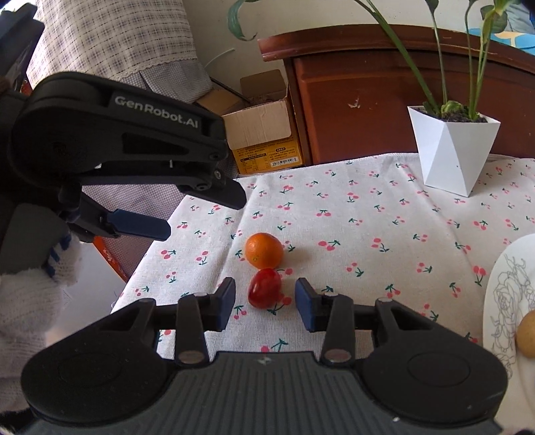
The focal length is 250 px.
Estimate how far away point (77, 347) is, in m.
0.048
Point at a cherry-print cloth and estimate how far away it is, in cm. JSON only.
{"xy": [361, 227], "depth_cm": 21.0}
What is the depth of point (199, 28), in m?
0.541
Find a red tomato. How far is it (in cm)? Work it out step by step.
Pixel: (264, 293)
Opposite edges: (262, 269), (266, 309)
Size in pixels = √((266 - 262)² + (309 - 269)²) = 40 px
Physical size ≈ 2.8 cm
Distance = focal length · physical size / size in pixels = 250 · 2.8 / 40 = 17.5 cm
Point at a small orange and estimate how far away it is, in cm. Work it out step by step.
Pixel: (264, 251)
Opposite edges: (244, 250), (283, 250)
Size in pixels = 283 - 244 = 39 px
Physical size ≈ 2.9 cm
Distance = focal length · physical size / size in pixels = 250 · 2.9 / 39 = 18.6 cm
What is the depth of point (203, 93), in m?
0.445
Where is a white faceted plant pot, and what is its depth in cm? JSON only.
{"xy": [454, 151], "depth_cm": 18.0}
